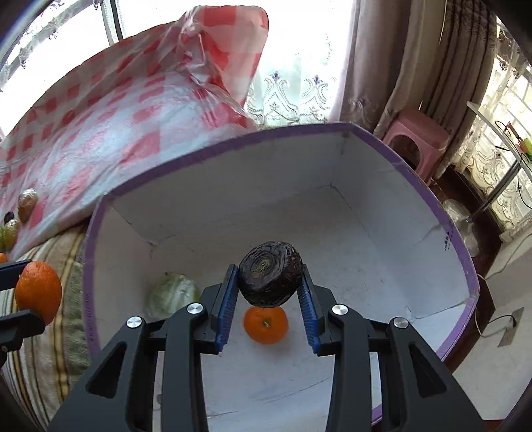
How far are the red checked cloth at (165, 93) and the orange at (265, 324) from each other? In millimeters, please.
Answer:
404 millimeters
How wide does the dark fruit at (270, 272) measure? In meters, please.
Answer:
0.035 meters
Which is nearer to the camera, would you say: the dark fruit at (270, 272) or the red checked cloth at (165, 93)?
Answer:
The dark fruit
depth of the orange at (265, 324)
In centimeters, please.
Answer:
17.1 centimeters
